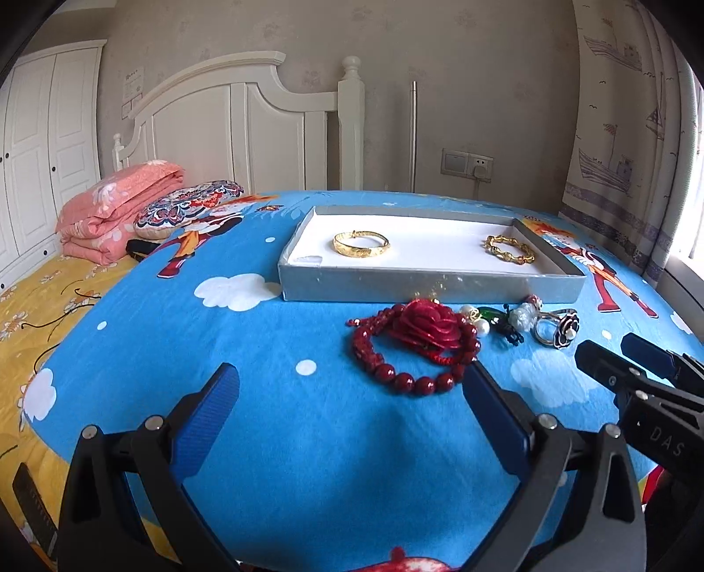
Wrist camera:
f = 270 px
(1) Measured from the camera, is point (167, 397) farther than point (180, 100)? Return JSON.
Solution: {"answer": false}
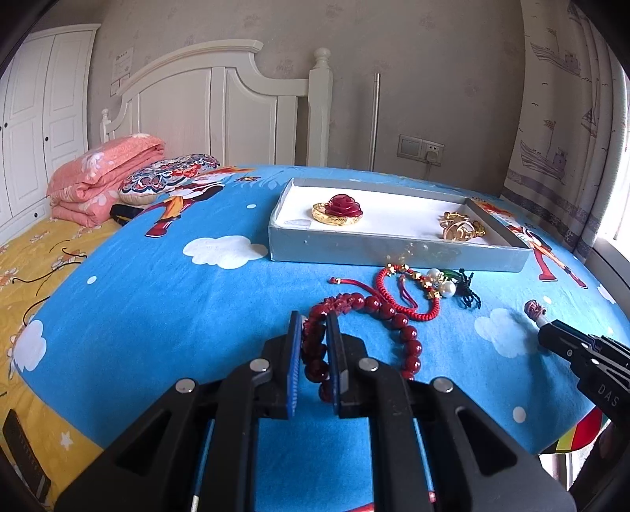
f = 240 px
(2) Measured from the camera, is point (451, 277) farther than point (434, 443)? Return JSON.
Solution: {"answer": true}
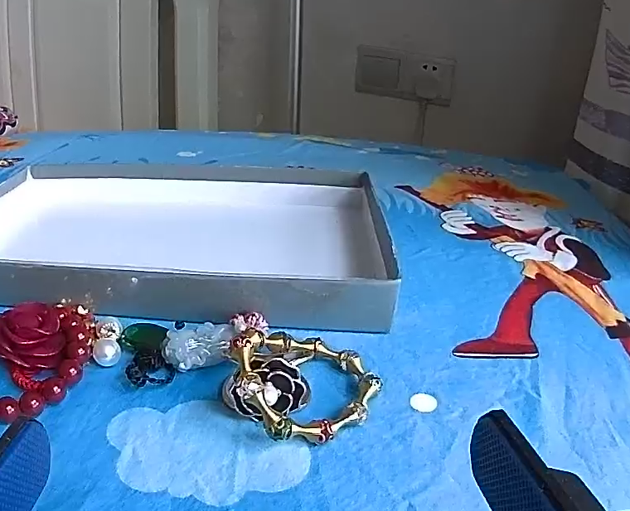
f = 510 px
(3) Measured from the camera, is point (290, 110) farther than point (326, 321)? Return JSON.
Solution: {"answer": true}
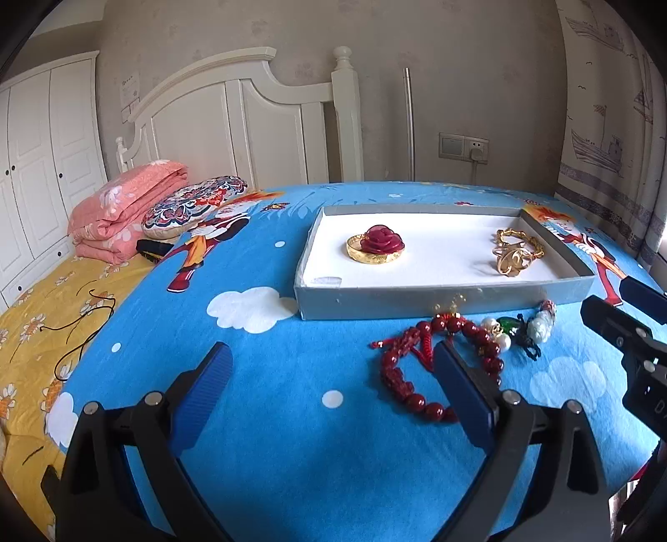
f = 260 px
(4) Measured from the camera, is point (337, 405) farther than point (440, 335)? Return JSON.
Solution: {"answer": false}
